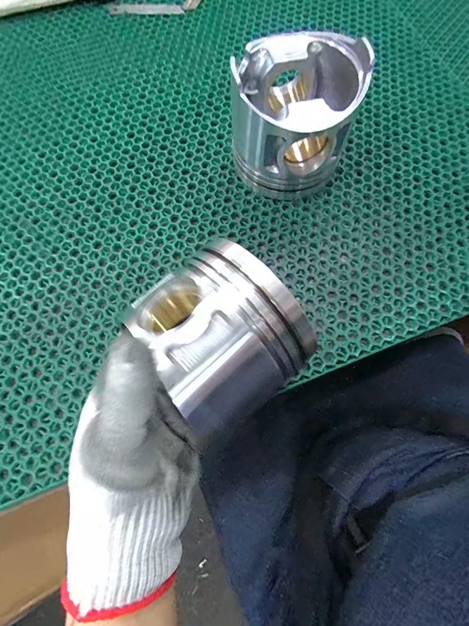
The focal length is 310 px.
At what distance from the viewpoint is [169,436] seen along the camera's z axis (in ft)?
0.625

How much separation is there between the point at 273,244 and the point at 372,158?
0.502ft

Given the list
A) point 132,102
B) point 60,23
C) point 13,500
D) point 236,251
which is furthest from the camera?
point 60,23

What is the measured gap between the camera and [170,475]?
0.590ft

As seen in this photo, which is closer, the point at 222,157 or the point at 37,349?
the point at 37,349

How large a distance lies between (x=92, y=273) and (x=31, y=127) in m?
0.207

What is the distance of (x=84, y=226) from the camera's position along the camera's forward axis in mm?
319

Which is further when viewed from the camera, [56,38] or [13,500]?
[56,38]

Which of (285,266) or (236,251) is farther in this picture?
(285,266)

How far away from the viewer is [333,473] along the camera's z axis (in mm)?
341

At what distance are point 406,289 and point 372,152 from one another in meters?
0.162

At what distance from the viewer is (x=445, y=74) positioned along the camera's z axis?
0.377m

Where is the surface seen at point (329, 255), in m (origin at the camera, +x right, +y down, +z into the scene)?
(0.095, -0.057, 0.310)

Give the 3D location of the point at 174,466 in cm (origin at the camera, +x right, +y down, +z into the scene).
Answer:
(-3.6, 9.3, 18.6)

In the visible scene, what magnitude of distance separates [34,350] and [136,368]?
0.191m

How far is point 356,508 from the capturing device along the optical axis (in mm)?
274

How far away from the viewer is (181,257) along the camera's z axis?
310mm

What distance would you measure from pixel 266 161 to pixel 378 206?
0.426ft

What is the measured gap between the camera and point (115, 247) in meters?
0.313

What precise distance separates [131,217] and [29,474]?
0.817 ft

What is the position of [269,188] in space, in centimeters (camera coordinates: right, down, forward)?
(3.6, -12.6, 31.6)

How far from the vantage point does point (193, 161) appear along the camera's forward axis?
344 mm

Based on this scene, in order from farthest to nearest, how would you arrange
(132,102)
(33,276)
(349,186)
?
(132,102), (349,186), (33,276)
